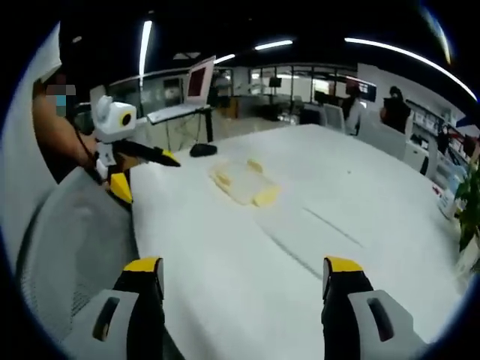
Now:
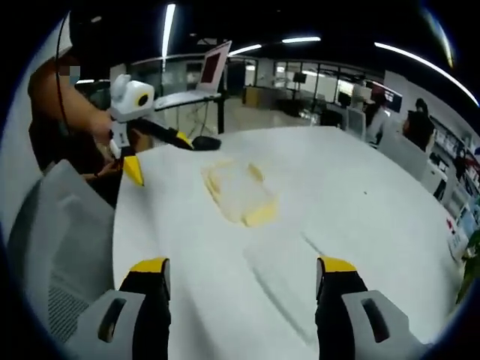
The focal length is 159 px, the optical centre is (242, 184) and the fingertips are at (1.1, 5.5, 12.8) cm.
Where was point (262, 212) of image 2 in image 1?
[268, 195]
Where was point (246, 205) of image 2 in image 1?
[253, 191]
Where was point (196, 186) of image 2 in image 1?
[205, 184]
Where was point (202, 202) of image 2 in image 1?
[212, 196]
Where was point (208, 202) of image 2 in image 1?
[217, 195]
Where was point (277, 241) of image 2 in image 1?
[286, 214]
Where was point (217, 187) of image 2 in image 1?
[226, 180]
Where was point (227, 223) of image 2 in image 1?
[239, 207]
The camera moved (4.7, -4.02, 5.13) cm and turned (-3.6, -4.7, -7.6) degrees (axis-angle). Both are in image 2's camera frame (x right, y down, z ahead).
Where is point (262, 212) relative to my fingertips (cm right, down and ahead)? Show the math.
In image 1: (268, 195)
Lens distortion: small
Without the rotation = (268, 195) rotated by (3.6, 4.7, 7.6) degrees = (280, 189)
Shift in y = 189 - 212 = -23 px
Pixels from centre = 189 - 184 = 5 px
Depth = (focal length * move down - pixels from centre * move ahead) / shift = (159 * (-4.02) - 5 * 5.13) / (-23) = (-639.18 - 25.65) / (-23) = -664.83 / (-23) = 28.9 cm
Right of the camera = (x - centre x) * depth / focal length = (262 - 242) * 28.9 / 159 = 3.6 cm
Down from the camera = (y - centre y) * depth / focal length = (212 - 184) * 28.9 / 159 = 5.1 cm
From the fingertips = (right, down, depth) - fingertips = (3.6, 5.1, 28.9) - (1.1, 5.5, 12.8) = (2.5, -0.4, 16.1) cm
Between the fingers? no
